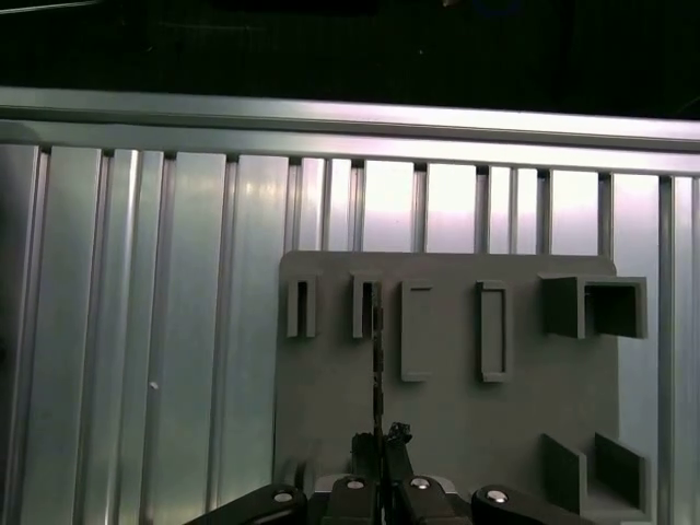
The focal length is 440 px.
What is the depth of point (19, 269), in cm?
26.3
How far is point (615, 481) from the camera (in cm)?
23.8
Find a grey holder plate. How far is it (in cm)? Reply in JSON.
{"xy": [501, 352], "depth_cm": 25.2}
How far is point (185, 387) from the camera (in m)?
0.262
